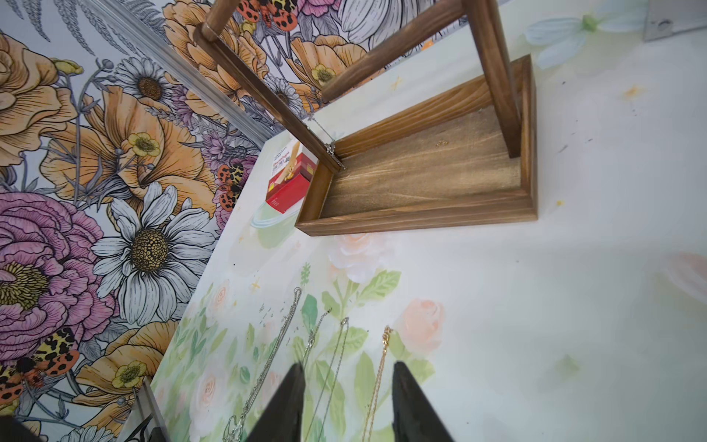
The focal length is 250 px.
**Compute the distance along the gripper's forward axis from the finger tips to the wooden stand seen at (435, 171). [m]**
0.232 m

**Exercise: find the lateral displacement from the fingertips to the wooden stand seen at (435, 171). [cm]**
right: 10.3 cm

